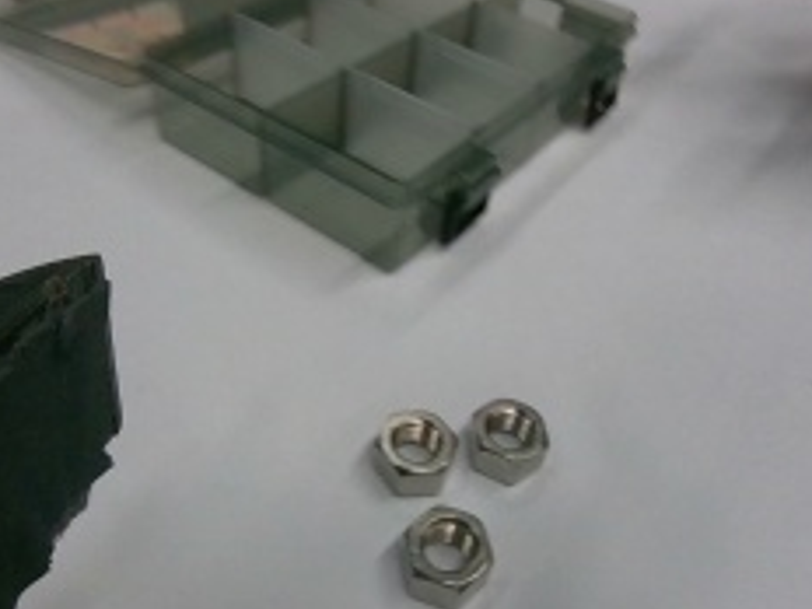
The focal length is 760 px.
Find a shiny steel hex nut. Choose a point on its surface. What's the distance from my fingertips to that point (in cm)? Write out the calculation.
Where the fingertips would meet: at (481, 310), depth ~ 11.4 cm
Shiny steel hex nut: at (414, 446), depth ~ 22.2 cm
Forward = object depth - fingertip depth = 22.2 - 11.4 = 10.8 cm
Right of the fingertips ~ -1.0 cm
Down from the fingertips ~ 4.7 cm
Distance = sqrt(forward**2 + right**2 + down**2) = sqrt(10.8**2 + (-1.0)**2 + 4.7**2) = 11.8 cm
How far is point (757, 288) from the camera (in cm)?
29.4
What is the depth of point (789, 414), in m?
0.249
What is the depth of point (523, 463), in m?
0.213
